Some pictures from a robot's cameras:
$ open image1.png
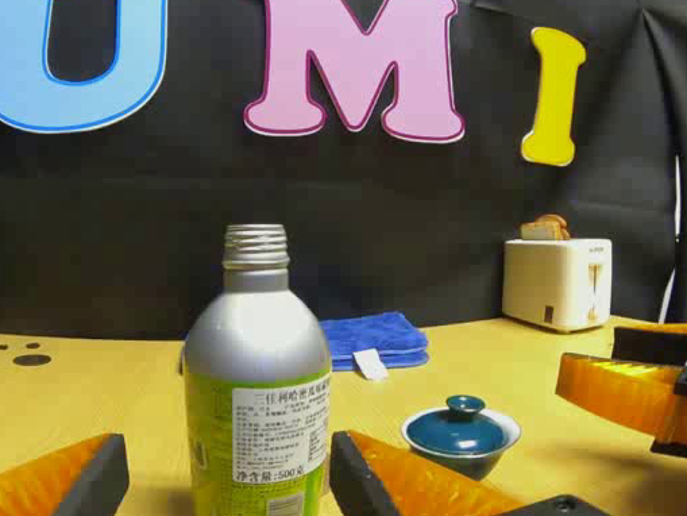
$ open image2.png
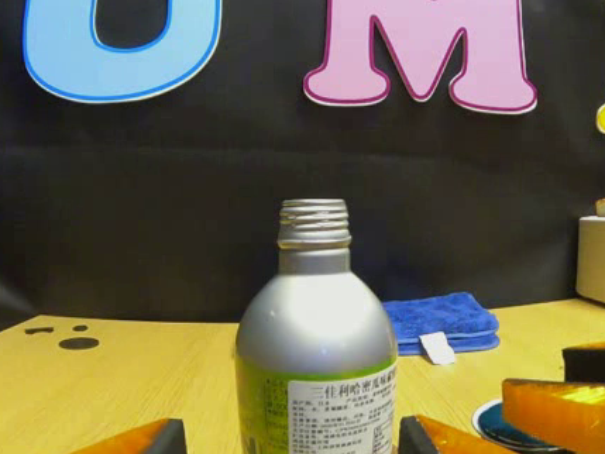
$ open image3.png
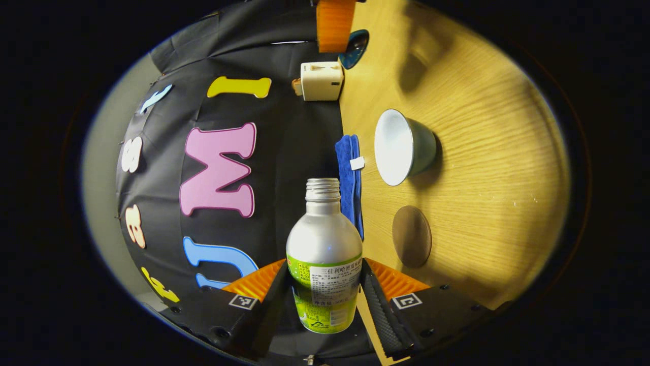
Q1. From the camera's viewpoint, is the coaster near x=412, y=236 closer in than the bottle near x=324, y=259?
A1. Nope.

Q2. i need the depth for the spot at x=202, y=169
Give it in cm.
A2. 41.7 centimeters.

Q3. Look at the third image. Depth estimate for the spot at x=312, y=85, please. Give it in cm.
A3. 46.6 centimeters.

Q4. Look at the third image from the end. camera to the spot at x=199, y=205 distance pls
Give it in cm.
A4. 52.6 centimeters.

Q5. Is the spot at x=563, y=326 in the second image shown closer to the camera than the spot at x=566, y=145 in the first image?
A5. Yep.

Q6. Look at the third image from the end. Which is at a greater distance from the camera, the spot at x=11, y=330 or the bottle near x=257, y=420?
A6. The spot at x=11, y=330.

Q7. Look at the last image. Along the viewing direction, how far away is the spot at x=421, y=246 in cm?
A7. 16.1 centimeters.

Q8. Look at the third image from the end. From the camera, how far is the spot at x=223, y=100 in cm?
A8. 50.0 centimeters.

